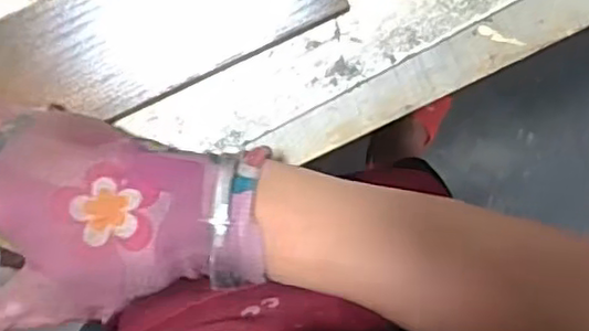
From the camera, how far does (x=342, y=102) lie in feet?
1.23

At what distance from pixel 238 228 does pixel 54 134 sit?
0.09 meters

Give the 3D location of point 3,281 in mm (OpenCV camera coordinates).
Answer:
(-108, 43, 284)

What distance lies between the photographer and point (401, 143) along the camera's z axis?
1196 mm

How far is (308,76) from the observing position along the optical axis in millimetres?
366

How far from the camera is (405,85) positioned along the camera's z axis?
373 millimetres

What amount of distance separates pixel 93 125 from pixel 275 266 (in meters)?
0.10

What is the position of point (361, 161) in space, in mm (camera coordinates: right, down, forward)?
(128, -9, 1287)

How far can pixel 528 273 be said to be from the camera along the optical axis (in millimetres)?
273

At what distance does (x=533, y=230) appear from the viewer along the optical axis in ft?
0.91

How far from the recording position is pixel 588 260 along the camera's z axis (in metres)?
0.27

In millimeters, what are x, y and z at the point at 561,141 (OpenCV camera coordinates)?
(508, -45, 1280)

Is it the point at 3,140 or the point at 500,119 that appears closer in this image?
the point at 3,140

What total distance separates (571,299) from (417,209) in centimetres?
7.0

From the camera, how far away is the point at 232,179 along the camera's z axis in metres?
0.29

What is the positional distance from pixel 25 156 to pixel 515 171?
1132mm

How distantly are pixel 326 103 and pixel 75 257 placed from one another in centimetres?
15.2

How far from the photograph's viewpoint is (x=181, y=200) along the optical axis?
291 mm

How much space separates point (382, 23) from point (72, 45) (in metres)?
0.15
